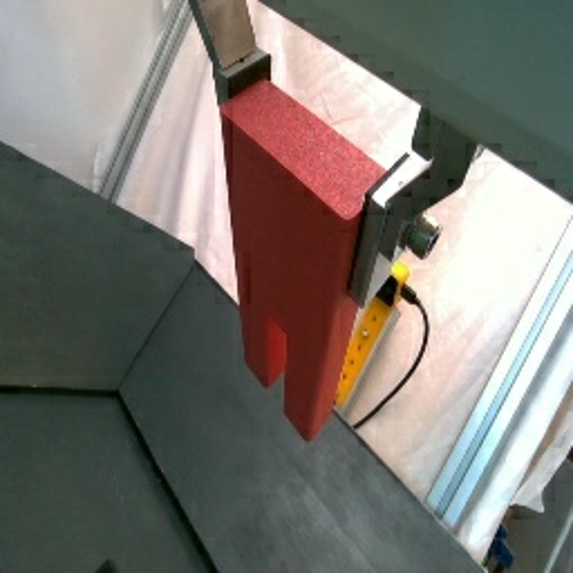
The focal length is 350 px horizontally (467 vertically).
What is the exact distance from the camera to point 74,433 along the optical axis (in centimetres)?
38.8

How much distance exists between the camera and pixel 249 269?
0.17 metres

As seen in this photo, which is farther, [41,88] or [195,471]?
[41,88]

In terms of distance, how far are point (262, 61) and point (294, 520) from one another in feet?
1.18

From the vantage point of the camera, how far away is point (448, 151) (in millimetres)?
86

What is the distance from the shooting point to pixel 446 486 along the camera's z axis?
439mm

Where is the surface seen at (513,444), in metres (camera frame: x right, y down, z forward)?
(0.285, 0.142, 0.423)

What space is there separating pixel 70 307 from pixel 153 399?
0.444ft

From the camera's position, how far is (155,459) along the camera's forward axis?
1.382ft

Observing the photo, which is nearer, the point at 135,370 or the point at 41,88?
the point at 135,370

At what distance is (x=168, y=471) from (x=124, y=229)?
0.27 m

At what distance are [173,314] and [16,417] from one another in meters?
0.24

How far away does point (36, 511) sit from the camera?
0.977ft

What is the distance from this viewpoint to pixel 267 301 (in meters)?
0.17

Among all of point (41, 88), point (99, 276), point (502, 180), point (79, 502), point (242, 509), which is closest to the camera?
point (79, 502)

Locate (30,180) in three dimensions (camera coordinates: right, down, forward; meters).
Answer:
(-0.299, -0.098, 0.416)

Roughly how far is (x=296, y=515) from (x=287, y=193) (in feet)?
1.12

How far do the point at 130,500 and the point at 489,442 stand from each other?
1.368ft

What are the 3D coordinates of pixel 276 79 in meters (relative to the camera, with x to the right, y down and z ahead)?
(-0.008, -0.361, 0.802)

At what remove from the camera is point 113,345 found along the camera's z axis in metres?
0.48

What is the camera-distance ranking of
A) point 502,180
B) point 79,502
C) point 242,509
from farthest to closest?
1. point 502,180
2. point 242,509
3. point 79,502

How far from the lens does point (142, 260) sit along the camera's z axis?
21.32 inches

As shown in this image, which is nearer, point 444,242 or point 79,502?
point 79,502
